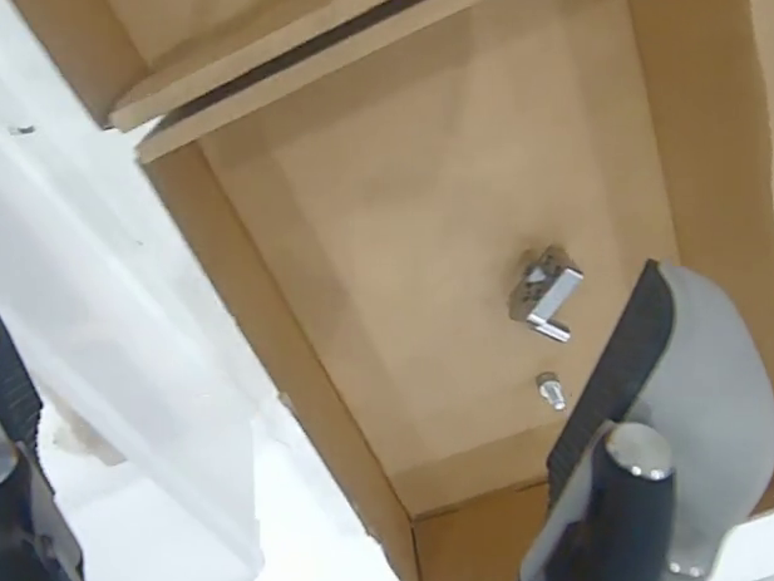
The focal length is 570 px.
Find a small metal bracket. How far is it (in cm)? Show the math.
Pixel: (552, 275)
Endpoints: (535, 330), (565, 252)
Apparent size = sqrt((565 - 535)^2 + (330 - 252)^2) = 84 px
True size ≈ 4.7 cm
Distance = focal length * true size / apparent size = 570 * 4.7 / 84 = 31.9 cm
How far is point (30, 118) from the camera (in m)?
0.285
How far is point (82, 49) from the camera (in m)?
0.218
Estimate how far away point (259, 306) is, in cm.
28.2
